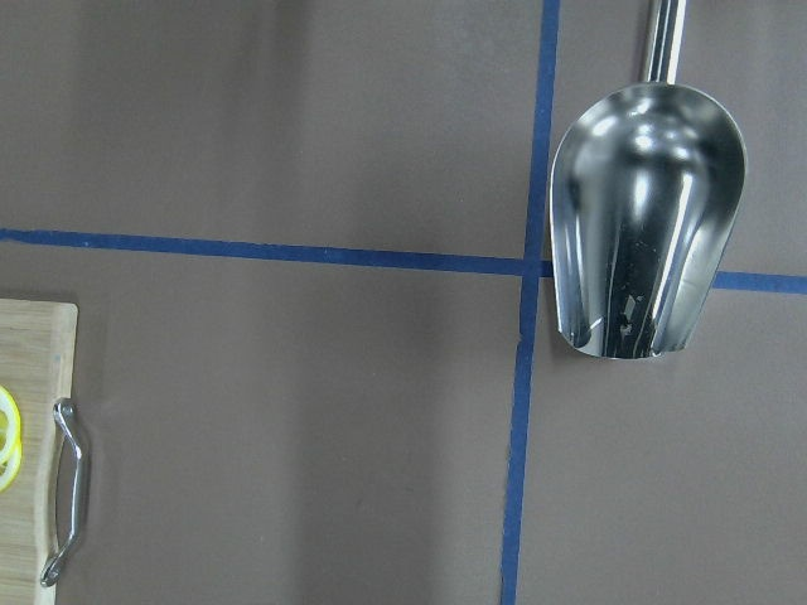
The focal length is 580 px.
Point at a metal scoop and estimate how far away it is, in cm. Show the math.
Pixel: (648, 169)
Edges: (555, 159), (737, 200)
Size in pixels = sqrt((737 - 555)**2 + (200 - 159)**2) = 187 px
Real size ~ 9.4 cm
Depth = focal length * real size / size in pixels = 580 * 9.4 / 187 = 29.2 cm
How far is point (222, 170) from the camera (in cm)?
37.5
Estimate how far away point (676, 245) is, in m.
0.31
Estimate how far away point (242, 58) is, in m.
0.38
